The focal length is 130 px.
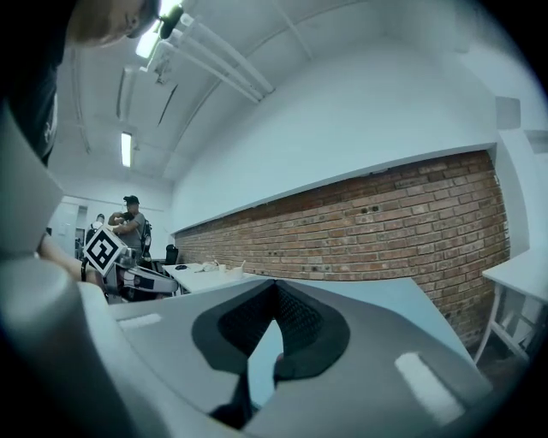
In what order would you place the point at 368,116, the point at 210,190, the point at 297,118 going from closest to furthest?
the point at 368,116 < the point at 297,118 < the point at 210,190

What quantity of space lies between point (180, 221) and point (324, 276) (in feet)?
9.562

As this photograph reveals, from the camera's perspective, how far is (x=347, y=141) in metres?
0.661

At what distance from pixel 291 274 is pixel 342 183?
2.445 ft

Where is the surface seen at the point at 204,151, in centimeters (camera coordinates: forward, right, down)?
(200.5, -130.1, -118.1)

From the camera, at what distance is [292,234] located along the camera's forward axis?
97.3cm

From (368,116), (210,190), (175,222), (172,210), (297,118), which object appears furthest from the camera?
(172,210)

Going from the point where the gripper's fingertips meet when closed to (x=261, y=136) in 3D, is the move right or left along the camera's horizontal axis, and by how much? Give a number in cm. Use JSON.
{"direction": "left", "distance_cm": 13.8}

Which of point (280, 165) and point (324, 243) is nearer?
point (324, 243)

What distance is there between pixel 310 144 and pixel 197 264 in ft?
7.134

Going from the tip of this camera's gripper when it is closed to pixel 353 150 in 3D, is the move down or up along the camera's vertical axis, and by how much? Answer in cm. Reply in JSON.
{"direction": "up", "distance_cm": 44.5}

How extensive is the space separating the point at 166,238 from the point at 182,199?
1658 millimetres

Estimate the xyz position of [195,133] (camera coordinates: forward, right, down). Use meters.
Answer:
(1.902, -1.484, -1.534)

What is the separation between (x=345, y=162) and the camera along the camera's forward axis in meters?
0.665

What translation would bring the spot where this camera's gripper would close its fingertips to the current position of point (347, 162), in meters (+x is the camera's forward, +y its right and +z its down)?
(0.553, 0.411, -0.372)

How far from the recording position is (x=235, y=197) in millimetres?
1245

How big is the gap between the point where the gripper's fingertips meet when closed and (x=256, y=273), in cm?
115.3

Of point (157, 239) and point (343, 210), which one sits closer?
point (343, 210)

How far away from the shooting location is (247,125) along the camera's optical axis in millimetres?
1282

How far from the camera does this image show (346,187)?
77.0 cm

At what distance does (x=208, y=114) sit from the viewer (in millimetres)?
1572

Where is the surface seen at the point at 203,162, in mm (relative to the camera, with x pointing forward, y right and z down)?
(1937, -1246, -929)

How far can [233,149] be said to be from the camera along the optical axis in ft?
4.535

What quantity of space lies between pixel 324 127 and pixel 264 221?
88.2cm

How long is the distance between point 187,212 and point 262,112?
6.889 feet

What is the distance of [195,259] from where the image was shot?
2.052m
